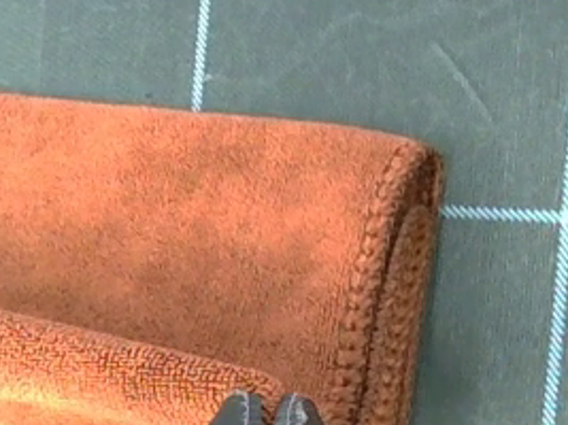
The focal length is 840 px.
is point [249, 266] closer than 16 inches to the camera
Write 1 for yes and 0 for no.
1

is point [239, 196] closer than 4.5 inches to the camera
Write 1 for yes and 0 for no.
0

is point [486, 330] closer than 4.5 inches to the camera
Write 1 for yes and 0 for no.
0

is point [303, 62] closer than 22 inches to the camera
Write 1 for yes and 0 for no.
1

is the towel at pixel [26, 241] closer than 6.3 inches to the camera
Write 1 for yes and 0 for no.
0

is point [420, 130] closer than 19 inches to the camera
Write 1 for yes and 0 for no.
1

